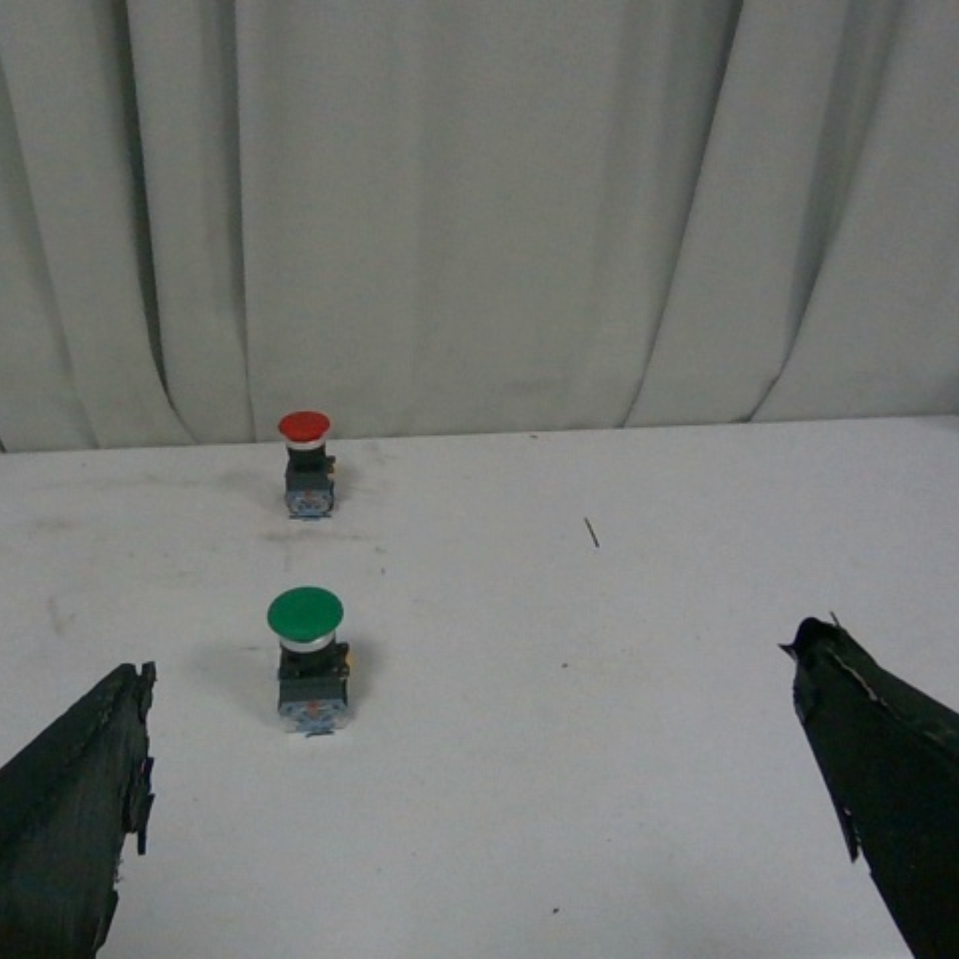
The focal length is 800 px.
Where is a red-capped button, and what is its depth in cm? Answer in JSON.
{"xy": [302, 428], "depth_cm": 58.1}
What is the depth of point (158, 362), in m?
0.66
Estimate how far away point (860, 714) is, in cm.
8.8
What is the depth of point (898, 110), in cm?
54.7
